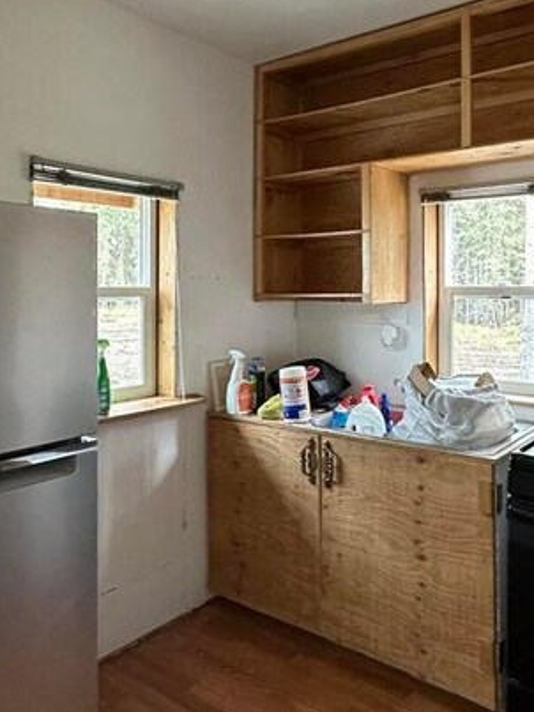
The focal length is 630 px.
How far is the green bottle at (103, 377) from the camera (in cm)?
237.9
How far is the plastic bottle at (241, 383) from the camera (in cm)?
278.7
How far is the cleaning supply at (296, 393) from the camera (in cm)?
269.1
